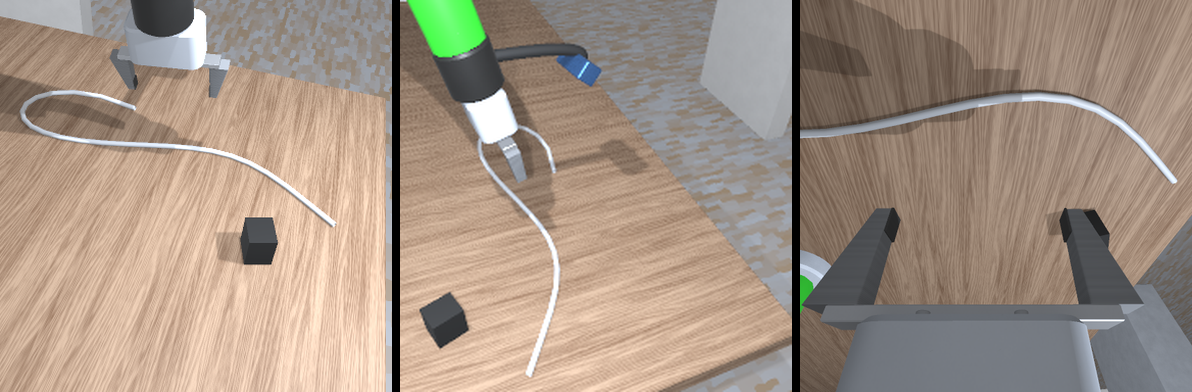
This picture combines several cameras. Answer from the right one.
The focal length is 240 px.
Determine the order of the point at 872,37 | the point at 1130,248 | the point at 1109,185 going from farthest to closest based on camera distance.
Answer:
1. the point at 1130,248
2. the point at 1109,185
3. the point at 872,37

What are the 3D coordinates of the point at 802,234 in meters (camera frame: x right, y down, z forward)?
(-0.223, 0.044, 0.276)

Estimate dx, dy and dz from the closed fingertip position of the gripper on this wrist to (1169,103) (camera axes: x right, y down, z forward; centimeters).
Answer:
(16.6, -9.4, 8.8)

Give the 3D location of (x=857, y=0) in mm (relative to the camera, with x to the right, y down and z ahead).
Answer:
(-90, -127, 155)

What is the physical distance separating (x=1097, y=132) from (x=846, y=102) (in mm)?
221

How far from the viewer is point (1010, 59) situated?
18.4 centimetres

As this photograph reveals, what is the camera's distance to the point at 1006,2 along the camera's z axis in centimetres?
16.2

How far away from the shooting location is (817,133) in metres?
0.20

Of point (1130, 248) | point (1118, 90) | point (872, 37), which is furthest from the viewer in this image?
point (1130, 248)

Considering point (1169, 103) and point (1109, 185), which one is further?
point (1109, 185)

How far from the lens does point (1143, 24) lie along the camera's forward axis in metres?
0.18

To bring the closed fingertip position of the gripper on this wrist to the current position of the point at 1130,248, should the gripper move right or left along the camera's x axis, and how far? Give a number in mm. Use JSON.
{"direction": "right", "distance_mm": 206}

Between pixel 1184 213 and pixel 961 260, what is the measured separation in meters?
0.30

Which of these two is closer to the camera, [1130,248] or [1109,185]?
[1109,185]

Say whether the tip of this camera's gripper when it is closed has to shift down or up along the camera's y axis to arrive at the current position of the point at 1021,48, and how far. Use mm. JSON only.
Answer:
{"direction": "up", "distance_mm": 121}

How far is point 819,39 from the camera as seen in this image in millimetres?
166

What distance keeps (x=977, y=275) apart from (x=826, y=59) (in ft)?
0.99

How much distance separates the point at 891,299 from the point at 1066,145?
1.147 ft

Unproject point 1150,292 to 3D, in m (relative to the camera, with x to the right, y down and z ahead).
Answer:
(1.144, 0.715, 1.757)

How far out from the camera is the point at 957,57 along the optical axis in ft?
0.59

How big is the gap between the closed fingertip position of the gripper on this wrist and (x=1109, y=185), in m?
0.20

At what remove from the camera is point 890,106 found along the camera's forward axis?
0.20 m

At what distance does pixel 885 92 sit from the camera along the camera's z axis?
0.19m

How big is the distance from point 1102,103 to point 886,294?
38.5cm

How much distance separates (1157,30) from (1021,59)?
10.4 centimetres

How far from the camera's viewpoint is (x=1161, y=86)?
0.679ft
